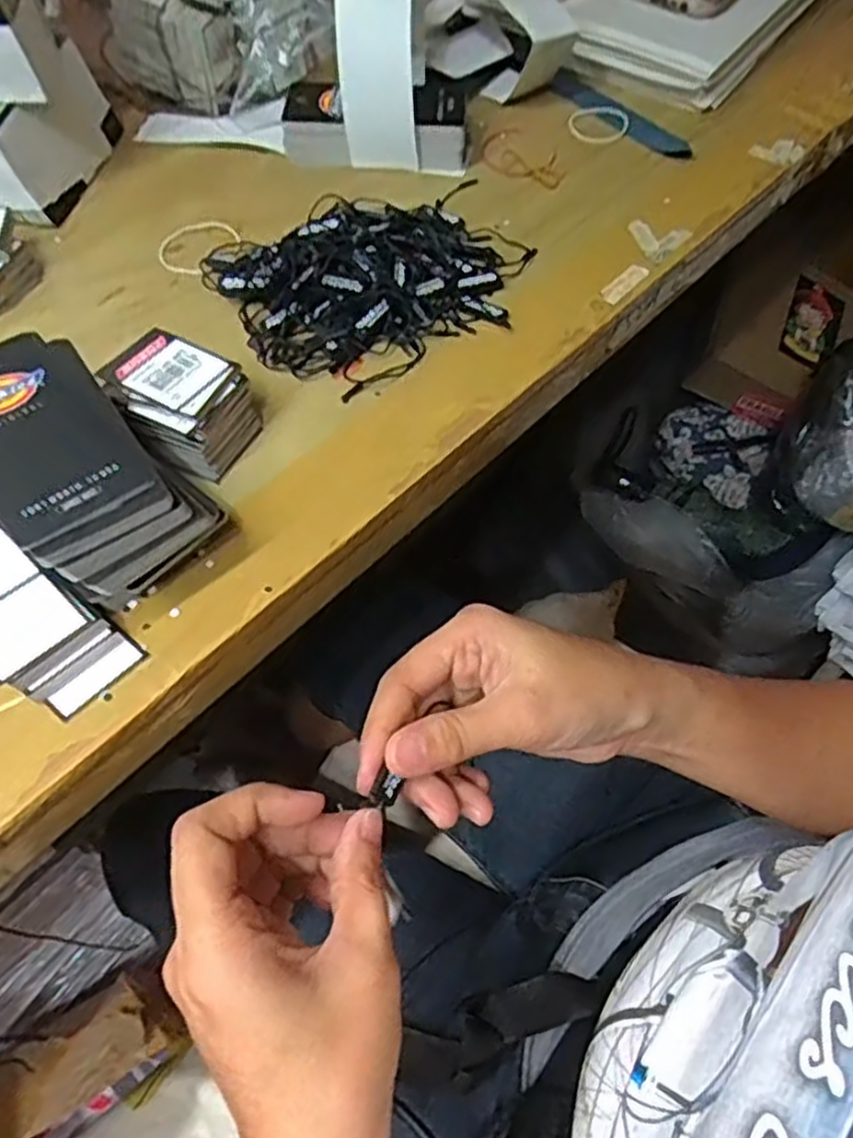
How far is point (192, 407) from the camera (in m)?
0.318
